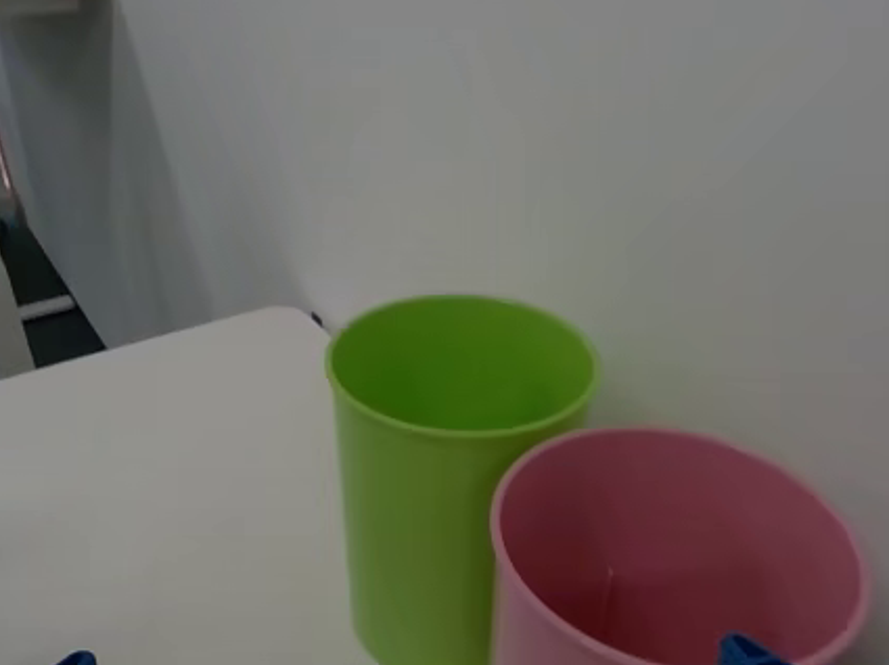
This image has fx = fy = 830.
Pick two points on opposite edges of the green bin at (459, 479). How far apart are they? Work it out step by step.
Physical span ≈ 25.5 cm
Edges: (360, 639), (487, 298)
Span in the image = √((487 − 360)² + (639 − 298)²) = 364 px
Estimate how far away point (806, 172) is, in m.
0.419
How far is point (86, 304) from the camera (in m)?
2.507
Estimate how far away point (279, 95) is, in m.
0.918
